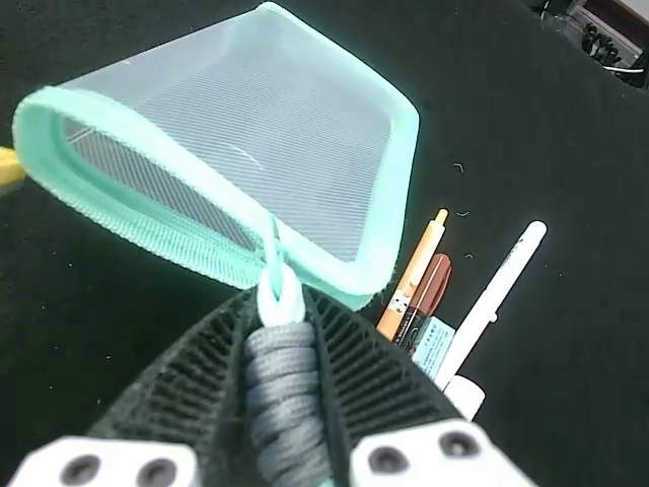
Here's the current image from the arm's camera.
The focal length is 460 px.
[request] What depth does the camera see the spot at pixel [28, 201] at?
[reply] about 9.9in
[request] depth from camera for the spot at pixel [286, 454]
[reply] about 3.8in
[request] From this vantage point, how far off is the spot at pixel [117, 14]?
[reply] about 11.6in
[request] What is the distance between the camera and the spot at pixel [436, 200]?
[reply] about 11.9in
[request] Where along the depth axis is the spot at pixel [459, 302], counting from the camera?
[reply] about 11.1in
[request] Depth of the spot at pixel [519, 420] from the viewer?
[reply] about 10.6in
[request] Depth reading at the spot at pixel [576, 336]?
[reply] about 11.5in
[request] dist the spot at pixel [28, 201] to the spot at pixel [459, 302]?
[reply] about 10.0in
